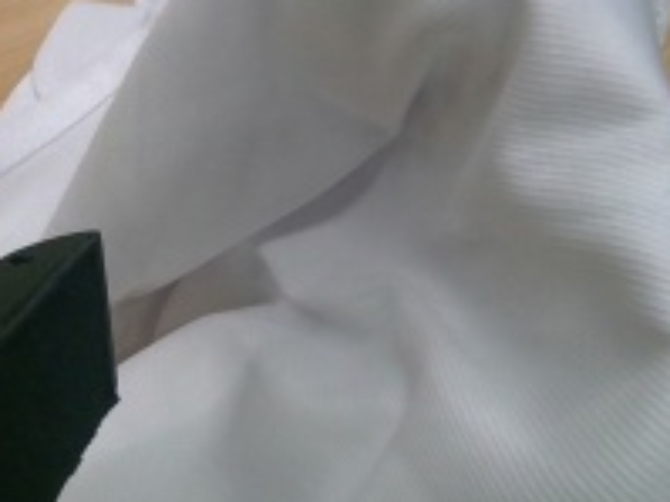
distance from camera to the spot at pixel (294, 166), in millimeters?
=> 122 mm
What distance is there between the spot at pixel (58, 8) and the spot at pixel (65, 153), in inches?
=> 4.3 in
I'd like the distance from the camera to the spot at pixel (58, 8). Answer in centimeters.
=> 26.3 cm
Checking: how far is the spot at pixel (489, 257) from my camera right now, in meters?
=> 0.084 m
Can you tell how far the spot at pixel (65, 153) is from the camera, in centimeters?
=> 18.0 cm
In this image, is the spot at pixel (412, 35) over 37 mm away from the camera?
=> yes
